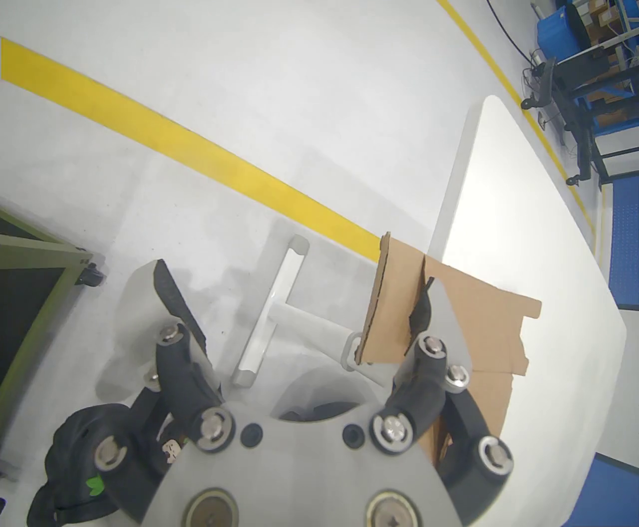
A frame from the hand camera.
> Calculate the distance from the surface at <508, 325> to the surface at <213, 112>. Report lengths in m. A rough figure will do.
about 0.83 m
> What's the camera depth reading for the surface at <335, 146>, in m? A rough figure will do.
about 0.87 m
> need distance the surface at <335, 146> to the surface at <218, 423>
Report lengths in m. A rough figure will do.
about 0.95 m
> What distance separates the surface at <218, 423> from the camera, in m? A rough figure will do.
about 0.06 m
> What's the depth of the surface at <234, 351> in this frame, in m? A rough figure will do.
about 0.70 m
